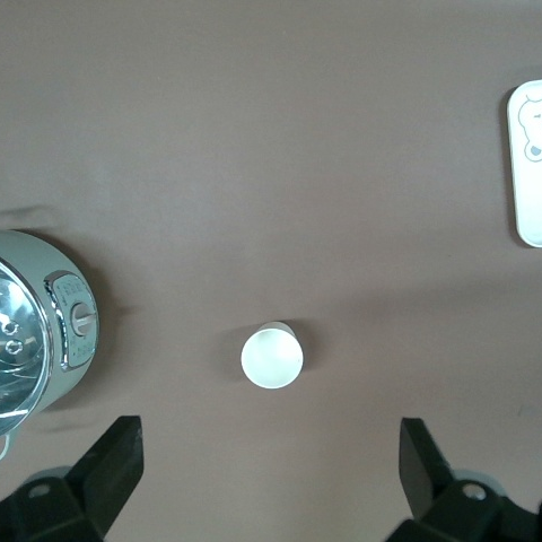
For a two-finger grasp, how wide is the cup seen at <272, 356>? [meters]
0.079 meters
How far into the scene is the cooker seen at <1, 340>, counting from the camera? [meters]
0.556 meters
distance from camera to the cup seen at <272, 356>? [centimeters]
54.3 centimeters
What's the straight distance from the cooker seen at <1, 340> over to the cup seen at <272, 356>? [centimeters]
34.9 centimeters
